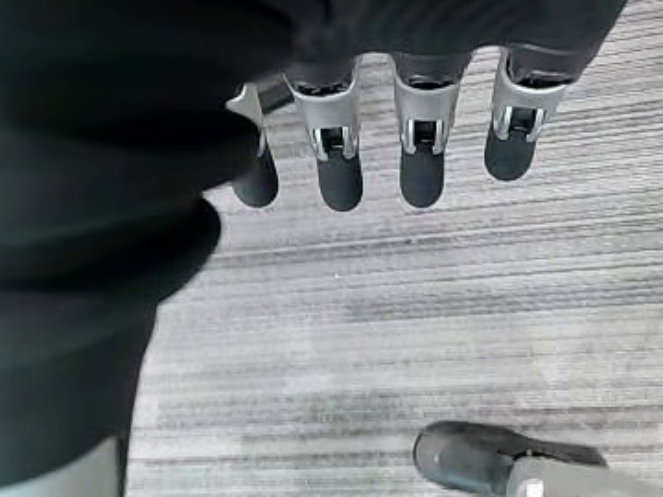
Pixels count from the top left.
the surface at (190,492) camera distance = 67.7 centimeters.
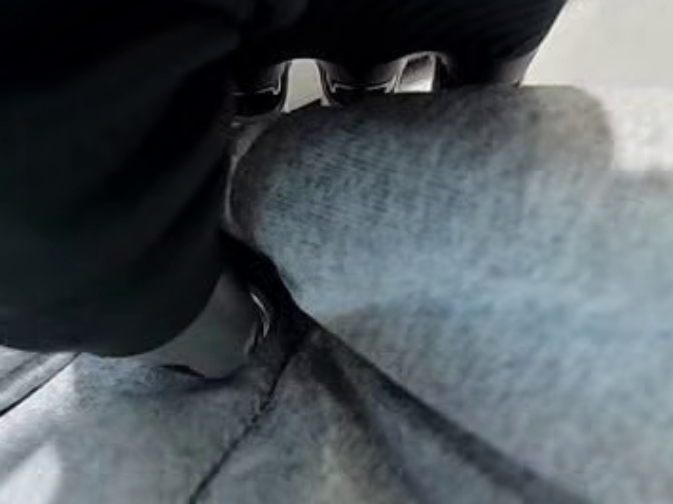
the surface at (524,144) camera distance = 8.9 centimeters.
